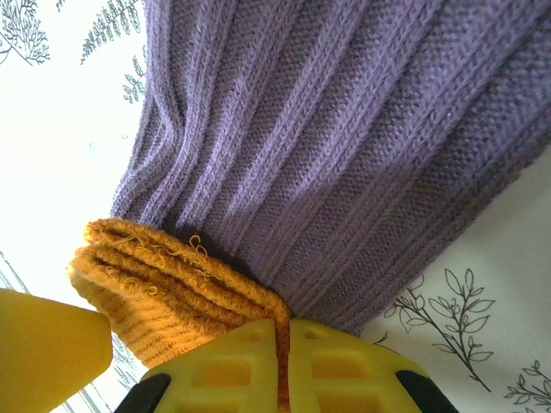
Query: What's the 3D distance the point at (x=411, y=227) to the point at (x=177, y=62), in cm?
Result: My estimate is 6.7 centimeters.
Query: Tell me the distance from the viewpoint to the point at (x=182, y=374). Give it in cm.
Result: Around 6.3 centimeters.
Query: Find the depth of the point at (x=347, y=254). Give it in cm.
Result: I'd estimate 7.8 centimeters.
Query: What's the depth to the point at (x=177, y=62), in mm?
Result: I'd estimate 82 millimeters.
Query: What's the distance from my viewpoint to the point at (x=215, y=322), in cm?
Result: Depth: 8.8 centimeters.
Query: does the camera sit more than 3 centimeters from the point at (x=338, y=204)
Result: Yes
